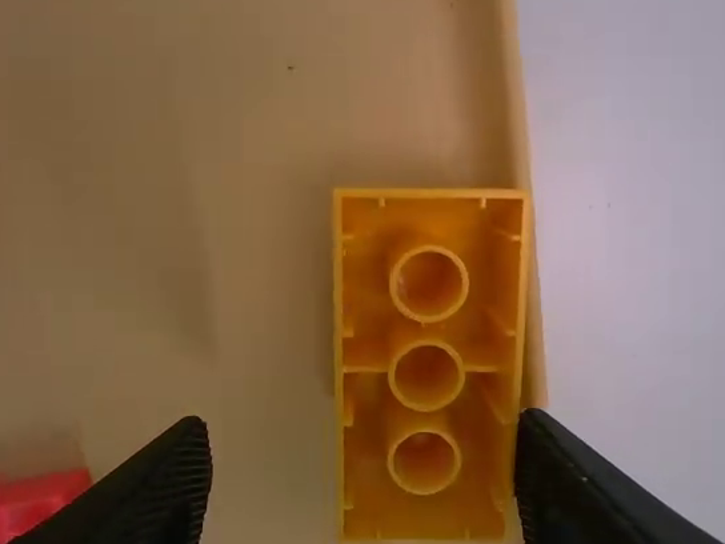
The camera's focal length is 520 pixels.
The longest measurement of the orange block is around 63mm.
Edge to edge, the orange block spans 32mm.
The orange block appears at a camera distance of 95mm.
